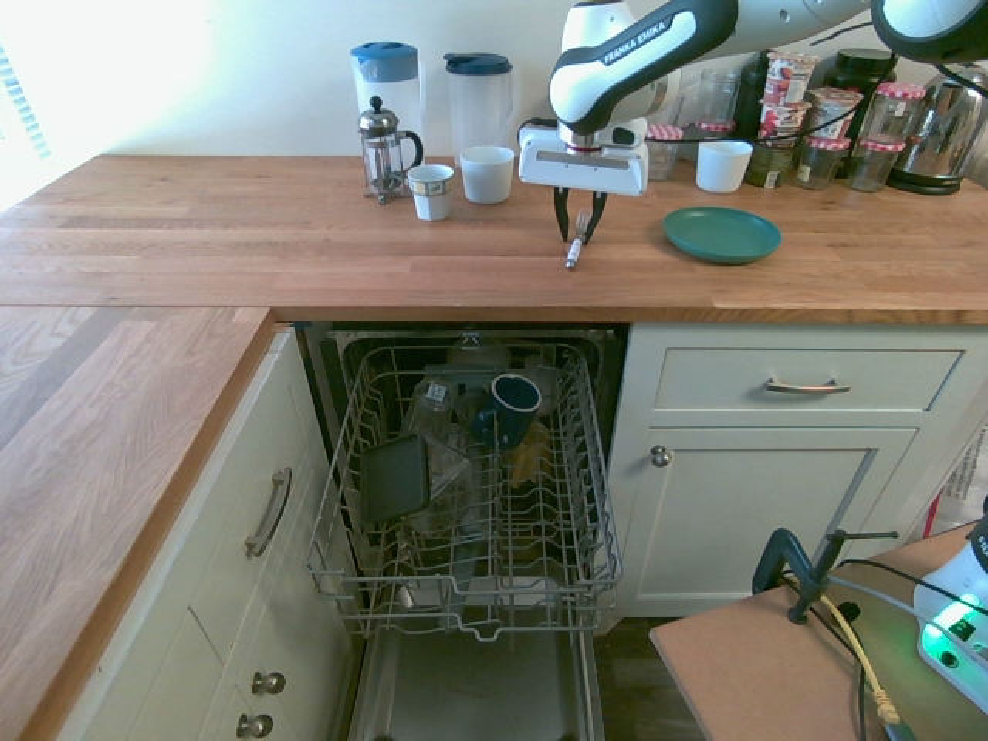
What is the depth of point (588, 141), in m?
0.872
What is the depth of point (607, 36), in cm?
78.1
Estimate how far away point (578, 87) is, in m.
0.713
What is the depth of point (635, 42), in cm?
64.6
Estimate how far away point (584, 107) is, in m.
0.721
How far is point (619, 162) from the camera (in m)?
0.903
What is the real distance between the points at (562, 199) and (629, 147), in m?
0.138
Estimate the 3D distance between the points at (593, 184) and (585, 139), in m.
0.080
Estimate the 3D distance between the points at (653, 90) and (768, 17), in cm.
18.9
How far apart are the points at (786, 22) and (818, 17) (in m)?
0.027
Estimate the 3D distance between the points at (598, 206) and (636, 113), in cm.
20.5
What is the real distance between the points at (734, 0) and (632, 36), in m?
0.108
